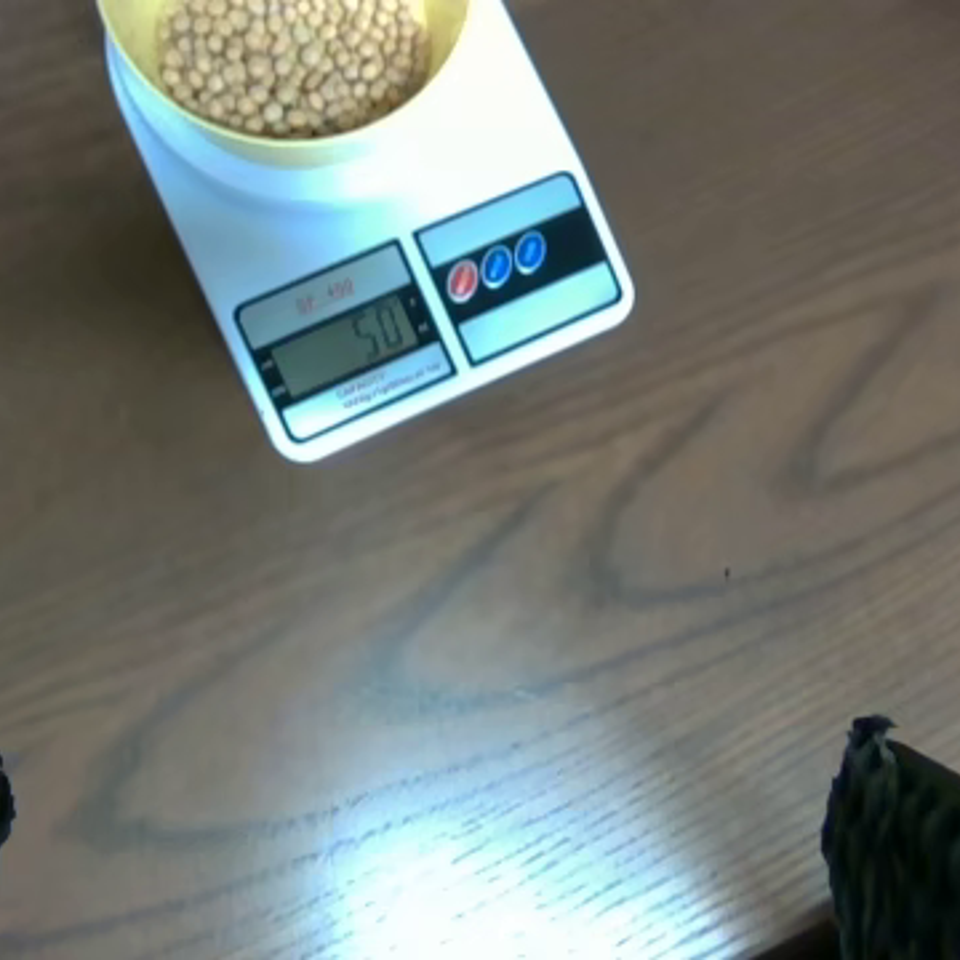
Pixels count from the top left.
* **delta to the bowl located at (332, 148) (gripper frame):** Left 0.030 meters, up 0.046 meters, forward 0.222 meters
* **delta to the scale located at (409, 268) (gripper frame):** Left 0.006 meters, up 0.001 meters, forward 0.256 meters
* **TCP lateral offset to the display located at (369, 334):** Left 0.021 meters
